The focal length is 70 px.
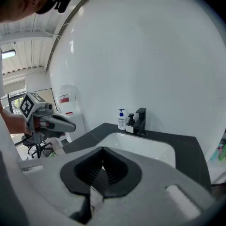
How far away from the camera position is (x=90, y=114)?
815mm

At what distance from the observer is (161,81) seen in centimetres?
35.0

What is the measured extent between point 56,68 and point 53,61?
0.527m

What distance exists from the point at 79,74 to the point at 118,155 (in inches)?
37.08

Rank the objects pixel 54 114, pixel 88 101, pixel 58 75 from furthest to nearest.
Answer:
pixel 58 75 → pixel 88 101 → pixel 54 114

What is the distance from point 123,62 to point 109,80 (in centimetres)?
18.1

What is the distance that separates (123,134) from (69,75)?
1.140 metres

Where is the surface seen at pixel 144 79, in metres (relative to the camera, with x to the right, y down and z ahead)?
(0.209, -0.217, 0.402)

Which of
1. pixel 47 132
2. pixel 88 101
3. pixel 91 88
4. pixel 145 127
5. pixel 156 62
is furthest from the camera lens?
pixel 88 101

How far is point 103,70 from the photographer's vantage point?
0.532m

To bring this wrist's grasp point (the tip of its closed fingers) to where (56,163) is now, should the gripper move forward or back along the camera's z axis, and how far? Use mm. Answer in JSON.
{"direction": "back", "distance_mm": 61}

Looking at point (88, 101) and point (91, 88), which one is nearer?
point (91, 88)

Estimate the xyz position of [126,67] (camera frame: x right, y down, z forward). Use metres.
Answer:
(0.108, -0.325, 0.431)

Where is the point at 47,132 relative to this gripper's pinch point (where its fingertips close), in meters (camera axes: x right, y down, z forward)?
(-0.175, 0.008, 0.037)

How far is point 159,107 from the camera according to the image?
15.83 inches

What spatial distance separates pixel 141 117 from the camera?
40.9cm

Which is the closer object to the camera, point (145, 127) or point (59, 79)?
point (145, 127)

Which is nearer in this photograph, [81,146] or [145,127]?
[81,146]

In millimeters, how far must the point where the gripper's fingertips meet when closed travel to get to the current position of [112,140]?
420

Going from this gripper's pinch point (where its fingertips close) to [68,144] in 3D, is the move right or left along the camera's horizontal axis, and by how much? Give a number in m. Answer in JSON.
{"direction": "left", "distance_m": 0.297}

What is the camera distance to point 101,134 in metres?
0.519

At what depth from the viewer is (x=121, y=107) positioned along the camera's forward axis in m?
0.555

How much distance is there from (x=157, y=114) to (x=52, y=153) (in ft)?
5.679

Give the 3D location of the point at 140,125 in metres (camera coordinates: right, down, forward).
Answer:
(0.151, 0.065, 0.350)

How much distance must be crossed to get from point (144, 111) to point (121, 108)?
0.206 m

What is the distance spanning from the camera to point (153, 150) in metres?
0.367

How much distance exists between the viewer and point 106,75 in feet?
1.753
